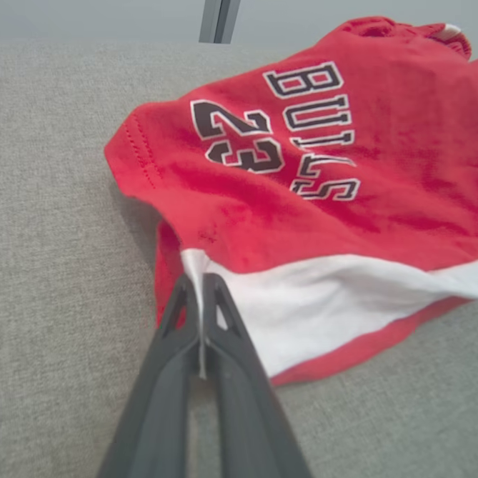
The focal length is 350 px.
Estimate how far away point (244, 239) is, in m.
0.132
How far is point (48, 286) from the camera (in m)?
0.131
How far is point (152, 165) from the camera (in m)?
0.148
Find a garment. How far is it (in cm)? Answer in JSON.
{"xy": [336, 172], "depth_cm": 14.0}
